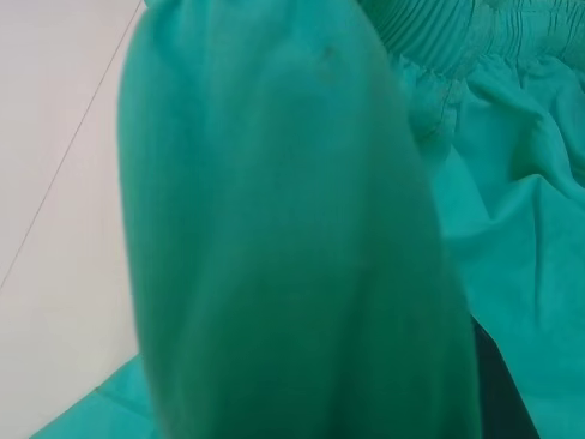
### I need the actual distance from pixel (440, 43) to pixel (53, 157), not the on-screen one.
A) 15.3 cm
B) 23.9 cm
B

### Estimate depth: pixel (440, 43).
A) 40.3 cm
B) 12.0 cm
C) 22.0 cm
B

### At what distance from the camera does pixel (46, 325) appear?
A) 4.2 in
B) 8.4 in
B

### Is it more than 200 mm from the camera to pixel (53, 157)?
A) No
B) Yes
B

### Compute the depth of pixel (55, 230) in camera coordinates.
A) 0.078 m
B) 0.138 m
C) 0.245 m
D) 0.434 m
C

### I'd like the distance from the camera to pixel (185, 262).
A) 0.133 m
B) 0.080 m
B

